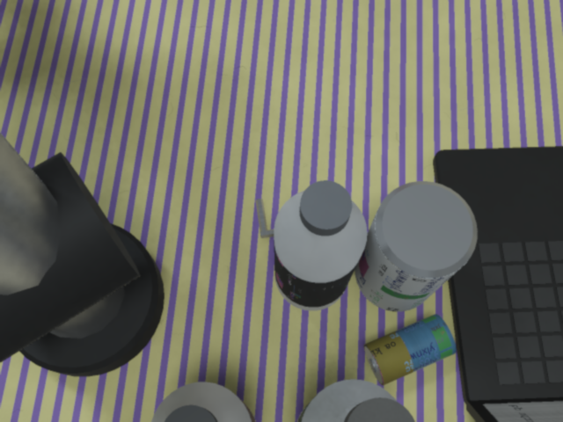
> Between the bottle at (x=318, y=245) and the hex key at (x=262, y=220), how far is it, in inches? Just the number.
6.0
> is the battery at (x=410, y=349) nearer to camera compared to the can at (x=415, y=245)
Nope.
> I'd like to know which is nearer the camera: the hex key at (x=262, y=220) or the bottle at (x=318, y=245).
bottle
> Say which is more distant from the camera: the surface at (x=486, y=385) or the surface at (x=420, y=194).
surface at (x=486, y=385)
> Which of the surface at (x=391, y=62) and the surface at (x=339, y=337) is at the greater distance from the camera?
surface at (x=391, y=62)
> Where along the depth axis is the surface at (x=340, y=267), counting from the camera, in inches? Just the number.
15.6
